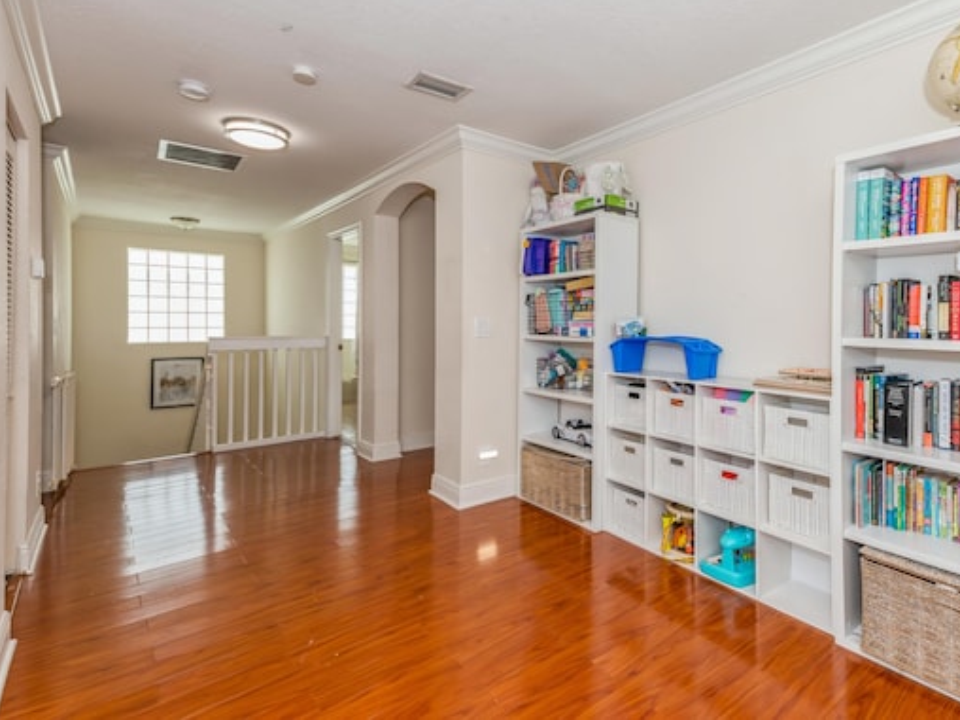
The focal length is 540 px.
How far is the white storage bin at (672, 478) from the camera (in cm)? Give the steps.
Endpoints: (672, 449), (672, 500)
Real span ≈ 25.7 cm
Span in the image = 500 − 449 = 51 px
Depth = focal length × real span ÷ span in the image = 540 × 25.7 ÷ 51 = 272.1 cm
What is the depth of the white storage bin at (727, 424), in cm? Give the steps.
Endpoints: (728, 388), (728, 450)
Real span ≈ 28.1 cm
Span in the image = 450 − 388 = 62 px
Depth = focal length × real span ÷ span in the image = 540 × 28.1 ÷ 62 = 244.7 cm
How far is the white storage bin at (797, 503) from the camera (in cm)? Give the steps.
Endpoints: (768, 473), (825, 542)
Real span ≈ 36.7 cm
Span in the image = √((825 − 768)² + (542 − 473)²) = 89 px
Depth = focal length × real span ÷ span in the image = 540 × 36.7 ÷ 89 = 222.7 cm
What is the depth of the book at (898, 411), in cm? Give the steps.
Endpoints: (898, 376), (894, 445)
Real span ≈ 25.4 cm
Span in the image = √((898 − 894)² + (445 − 376)²) = 69 px
Depth = focal length × real span ÷ span in the image = 540 × 25.4 ÷ 69 = 198.8 cm
